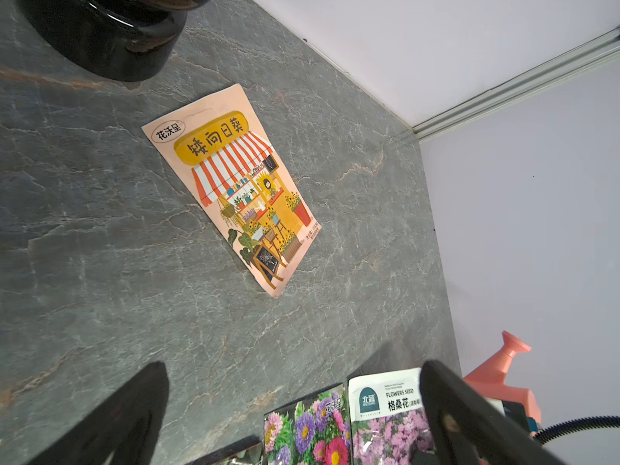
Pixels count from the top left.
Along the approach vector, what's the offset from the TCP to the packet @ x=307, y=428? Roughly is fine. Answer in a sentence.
To be level with the packet @ x=307, y=428, the gripper must still advance 8 cm.

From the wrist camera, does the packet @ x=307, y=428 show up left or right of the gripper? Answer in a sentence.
The packet @ x=307, y=428 lies to the gripper's right.

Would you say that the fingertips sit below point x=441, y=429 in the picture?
No.

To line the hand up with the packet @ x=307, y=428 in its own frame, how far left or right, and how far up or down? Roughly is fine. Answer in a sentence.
To line the gripper up with the packet @ x=307, y=428 in its own frame, it should move 2 cm right and 18 cm down.

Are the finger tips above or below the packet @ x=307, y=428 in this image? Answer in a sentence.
The finger tips appear above the packet @ x=307, y=428 in the image.

